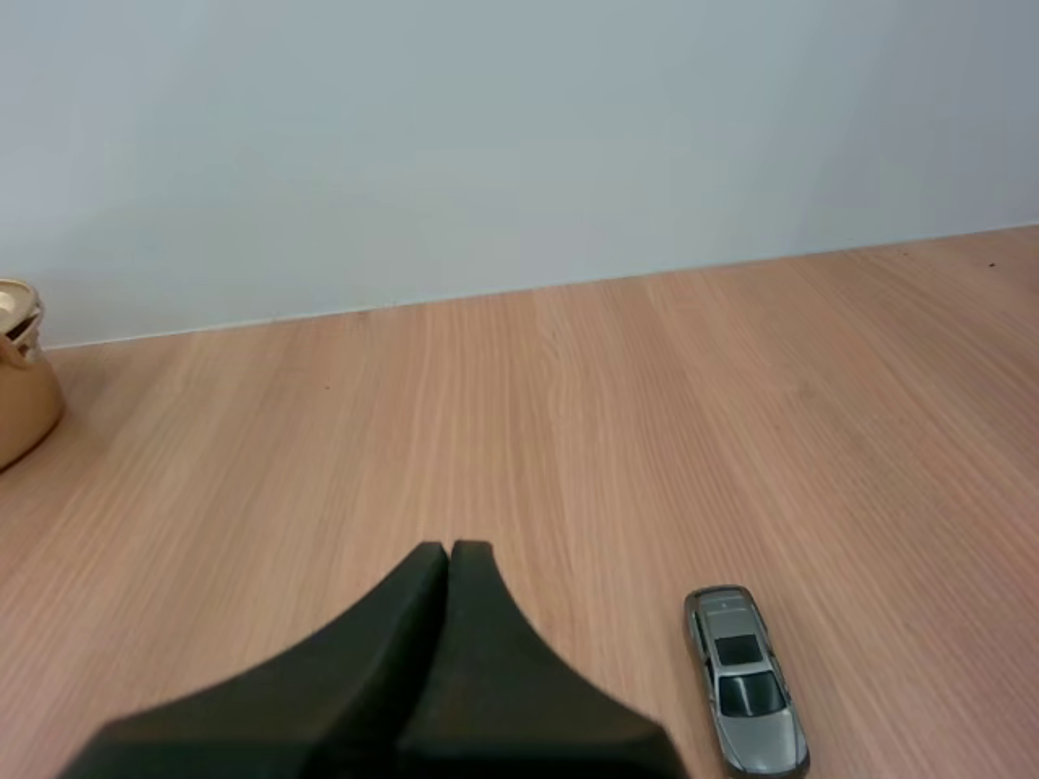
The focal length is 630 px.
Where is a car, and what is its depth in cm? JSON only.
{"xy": [758, 729], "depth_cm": 19.1}
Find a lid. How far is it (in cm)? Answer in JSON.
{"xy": [17, 292], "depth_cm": 38.7}
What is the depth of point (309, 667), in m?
0.066
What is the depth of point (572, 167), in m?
0.430
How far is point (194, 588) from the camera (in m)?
0.281
